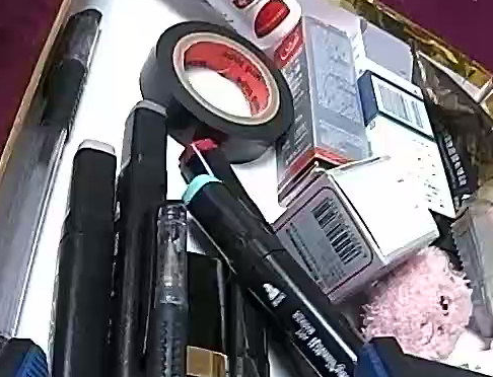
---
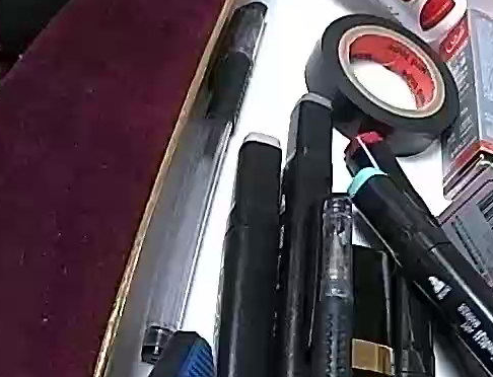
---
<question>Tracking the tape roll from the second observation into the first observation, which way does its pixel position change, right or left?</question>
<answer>left</answer>
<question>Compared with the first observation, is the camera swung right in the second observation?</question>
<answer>no</answer>
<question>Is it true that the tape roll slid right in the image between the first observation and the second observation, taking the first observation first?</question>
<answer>yes</answer>
